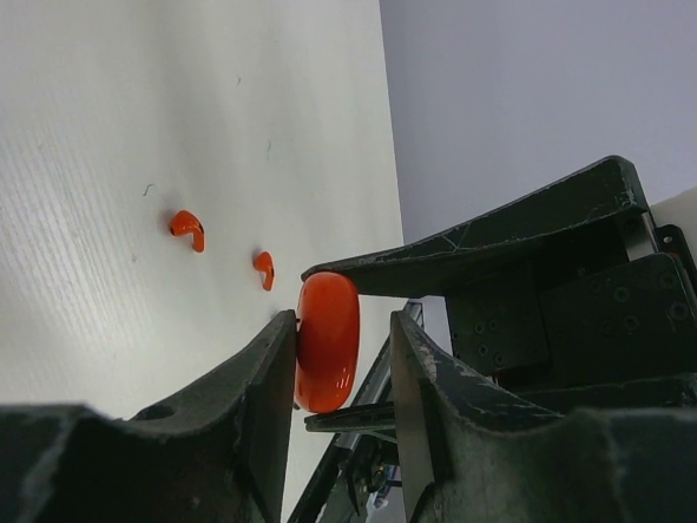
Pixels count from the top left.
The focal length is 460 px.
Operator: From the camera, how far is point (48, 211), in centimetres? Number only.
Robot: 19.9
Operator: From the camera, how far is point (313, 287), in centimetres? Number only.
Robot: 15.4
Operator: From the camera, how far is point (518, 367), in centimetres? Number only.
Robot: 18.6
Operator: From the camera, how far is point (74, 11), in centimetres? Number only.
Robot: 20.9
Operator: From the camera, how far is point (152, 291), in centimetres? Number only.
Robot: 25.5
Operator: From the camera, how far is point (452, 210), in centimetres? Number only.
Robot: 77.8
